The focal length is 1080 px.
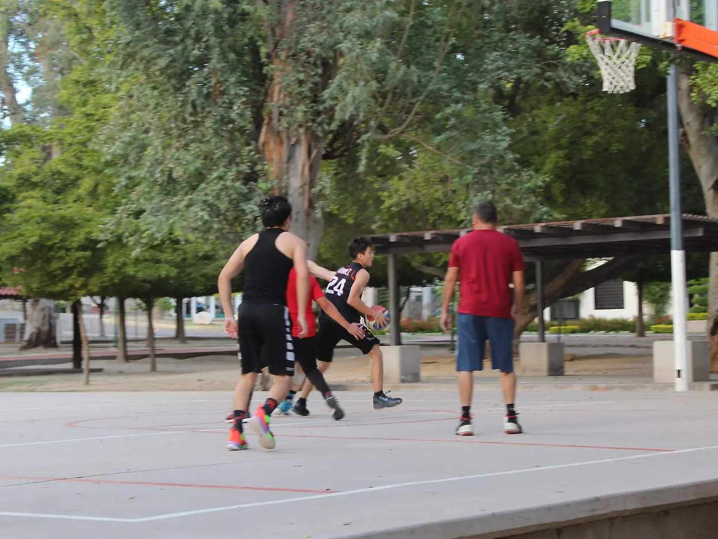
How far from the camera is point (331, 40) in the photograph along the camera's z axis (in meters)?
18.1

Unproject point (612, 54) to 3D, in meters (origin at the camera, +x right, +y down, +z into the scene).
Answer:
(3.89, -3.30, 16.64)

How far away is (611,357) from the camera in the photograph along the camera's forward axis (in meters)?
32.4

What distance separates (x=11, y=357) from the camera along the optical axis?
40.8 m

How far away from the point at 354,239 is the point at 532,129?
14995 millimetres

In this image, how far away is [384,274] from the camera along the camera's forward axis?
3791 centimetres

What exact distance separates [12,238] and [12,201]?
3470 mm

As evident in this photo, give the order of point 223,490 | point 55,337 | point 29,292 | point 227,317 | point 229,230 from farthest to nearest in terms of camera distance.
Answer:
1. point 55,337
2. point 29,292
3. point 229,230
4. point 227,317
5. point 223,490

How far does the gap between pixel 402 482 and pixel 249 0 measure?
13.6 metres

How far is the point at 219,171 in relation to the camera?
18549 millimetres

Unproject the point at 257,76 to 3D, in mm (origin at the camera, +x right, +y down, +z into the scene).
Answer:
(-1871, -3543, 19971)

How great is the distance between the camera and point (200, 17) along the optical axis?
18.2 meters

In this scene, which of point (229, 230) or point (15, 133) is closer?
point (229, 230)

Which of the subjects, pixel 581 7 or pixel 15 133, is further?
pixel 15 133

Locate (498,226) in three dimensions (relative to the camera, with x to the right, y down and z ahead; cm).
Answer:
(317, -98, 2467)

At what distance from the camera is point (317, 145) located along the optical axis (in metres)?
20.0

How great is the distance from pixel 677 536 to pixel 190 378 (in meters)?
20.4

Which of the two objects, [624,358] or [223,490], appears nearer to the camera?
[223,490]

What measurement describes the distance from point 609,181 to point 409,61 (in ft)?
28.5

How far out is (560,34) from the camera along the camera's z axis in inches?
1003

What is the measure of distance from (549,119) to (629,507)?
20.8 meters

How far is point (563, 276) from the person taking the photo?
1228 inches

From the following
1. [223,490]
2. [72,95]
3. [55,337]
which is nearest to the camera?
[223,490]
